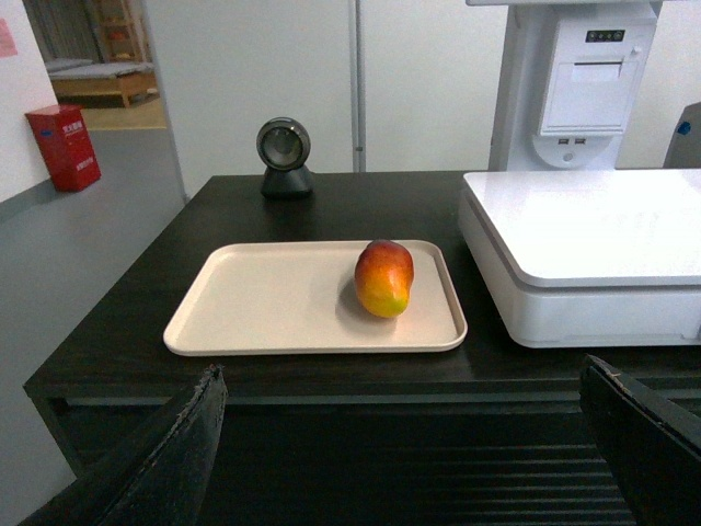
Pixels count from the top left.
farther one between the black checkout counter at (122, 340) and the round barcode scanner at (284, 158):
the round barcode scanner
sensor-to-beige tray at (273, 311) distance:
48.2 cm
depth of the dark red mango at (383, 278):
44.1 cm
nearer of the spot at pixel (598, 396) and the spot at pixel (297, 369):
the spot at pixel (598, 396)
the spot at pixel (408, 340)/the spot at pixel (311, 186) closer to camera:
the spot at pixel (408, 340)
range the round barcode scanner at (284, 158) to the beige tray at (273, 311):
36.8 cm
